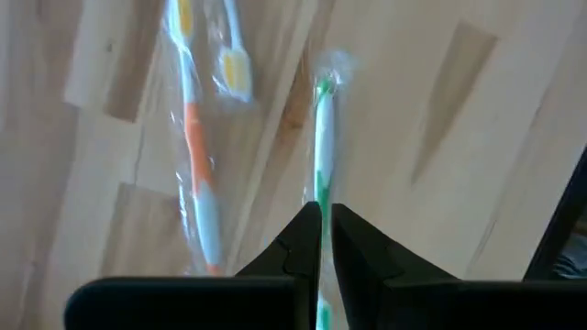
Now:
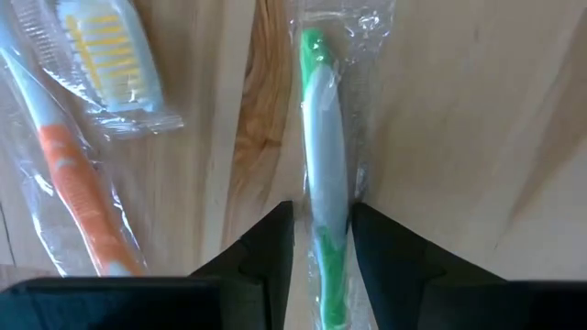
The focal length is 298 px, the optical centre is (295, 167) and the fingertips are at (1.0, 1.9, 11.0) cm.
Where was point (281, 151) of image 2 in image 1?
[301, 131]
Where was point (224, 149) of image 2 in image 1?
[272, 127]
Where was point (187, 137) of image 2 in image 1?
[255, 117]
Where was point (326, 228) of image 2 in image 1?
[321, 172]
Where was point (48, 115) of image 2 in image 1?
[192, 97]
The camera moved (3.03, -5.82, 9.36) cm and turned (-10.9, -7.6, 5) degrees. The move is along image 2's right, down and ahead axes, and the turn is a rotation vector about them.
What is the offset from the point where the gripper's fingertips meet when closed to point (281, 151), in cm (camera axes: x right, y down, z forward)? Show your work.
Same point in image 1: (301, 131)
Lens distortion: small
With the camera's turn undone = (301, 131) rotated by (10.9, 7.6, -5) degrees = (336, 68)
Shift in y = 68 - 151 = -83 px
Pixels from centre = 68 - 167 = -99 px
Depth = (focal length * move down - pixels from centre * move ahead) / shift = (298 * (-5.82) - (-99) * 9.36) / (-83) = (-1734.36 - (-926.64)) / (-83) = -807.72 / (-83) = 9.7 cm
Right of the camera = (x - centre x) * depth / focal length = (281 - 295) * 9.7 / 298 = -0.5 cm
Down from the camera = (y - centre y) * depth / focal length = (151 - 167) * 9.7 / 298 = -0.5 cm
Offset = (right, down, depth) - fingertips = (-0.5, -0.5, 9.7) - (1.0, 1.9, 11.0) = (-1.5, -2.4, -1.3) cm
Would closing now pinch that exact spot? no
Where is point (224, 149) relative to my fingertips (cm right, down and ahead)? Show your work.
Same point in image 1: (272, 127)
Lens distortion: small
With the camera's turn undone = (272, 127) rotated by (10.9, 7.6, -5) degrees = (305, 68)
Shift in x = 305 - 224 = 81 px
Pixels from centre = 305 - 295 = 10 px
Depth = (focal length * move right - pixels from centre * move ahead) / shift = (298 * 3.03 - 10 * 9.36) / 81 = (902.94 - 93.6) / 81 = 809.34 / 81 = 10.0 cm
Right of the camera = (x - centre x) * depth / focal length = (224 - 295) * 10.0 / 298 = -2.4 cm
Down from the camera = (y - centre y) * depth / focal length = (149 - 167) * 10.0 / 298 = -0.6 cm
Offset = (right, down, depth) - fingertips = (-2.4, -0.6, 10.0) - (1.0, 1.9, 11.0) = (-3.4, -2.5, -1.0) cm
Would closing now pinch that exact spot? no
